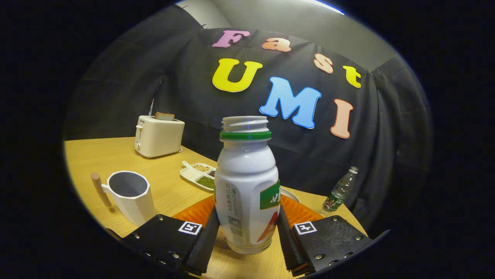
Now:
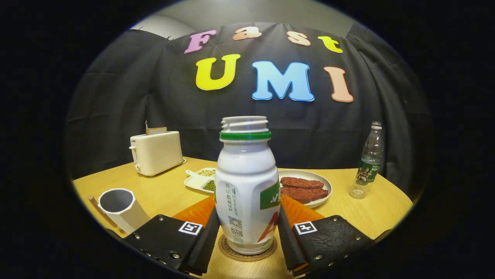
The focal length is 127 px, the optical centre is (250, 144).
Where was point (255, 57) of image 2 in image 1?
[276, 71]
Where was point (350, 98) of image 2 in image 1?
[347, 135]
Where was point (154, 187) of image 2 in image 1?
[150, 169]
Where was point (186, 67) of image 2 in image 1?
[209, 60]
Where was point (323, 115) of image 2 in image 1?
[316, 144]
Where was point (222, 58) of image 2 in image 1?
[245, 63]
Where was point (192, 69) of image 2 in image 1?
[213, 65]
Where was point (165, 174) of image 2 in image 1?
[161, 159]
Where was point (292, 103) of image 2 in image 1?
[293, 126]
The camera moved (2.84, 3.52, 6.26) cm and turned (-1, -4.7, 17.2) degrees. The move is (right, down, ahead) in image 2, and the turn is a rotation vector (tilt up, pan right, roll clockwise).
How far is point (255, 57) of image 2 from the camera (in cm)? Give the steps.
Same point in image 1: (276, 71)
Lens distortion: too large to triangulate
Depth: about 61.0 cm
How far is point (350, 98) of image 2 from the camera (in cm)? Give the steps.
Same point in image 1: (347, 135)
Lens distortion: too large to triangulate
Depth: about 52.6 cm
